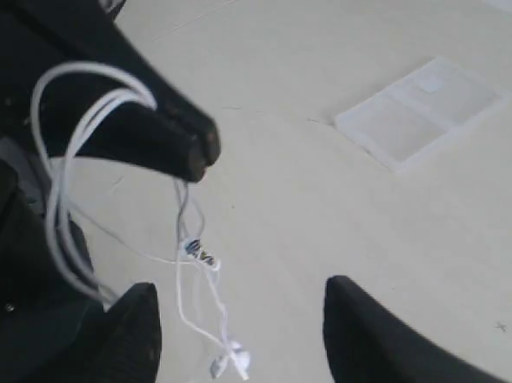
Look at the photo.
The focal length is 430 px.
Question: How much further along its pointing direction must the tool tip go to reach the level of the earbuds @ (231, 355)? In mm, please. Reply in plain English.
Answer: Close to 231mm.

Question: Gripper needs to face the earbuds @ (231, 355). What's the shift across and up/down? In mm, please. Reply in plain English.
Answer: The move is 1mm left and 219mm down.

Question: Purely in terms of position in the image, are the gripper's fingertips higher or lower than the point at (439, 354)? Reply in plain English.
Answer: The gripper's fingertips are higher in the image.

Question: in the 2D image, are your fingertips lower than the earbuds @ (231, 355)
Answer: No.

